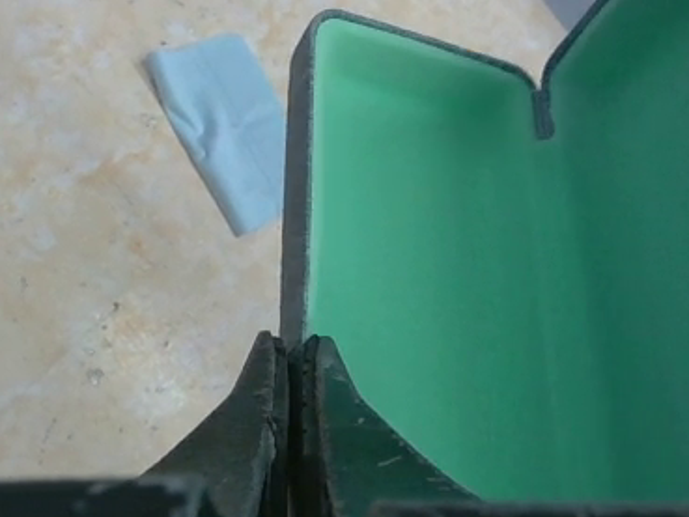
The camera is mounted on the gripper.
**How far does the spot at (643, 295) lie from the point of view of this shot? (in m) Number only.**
0.163

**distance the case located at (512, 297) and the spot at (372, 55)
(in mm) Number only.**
69

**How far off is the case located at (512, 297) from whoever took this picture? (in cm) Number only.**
18.3

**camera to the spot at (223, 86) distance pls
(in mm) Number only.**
513

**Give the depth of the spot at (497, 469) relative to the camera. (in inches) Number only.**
6.6

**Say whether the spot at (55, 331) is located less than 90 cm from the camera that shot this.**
Yes.

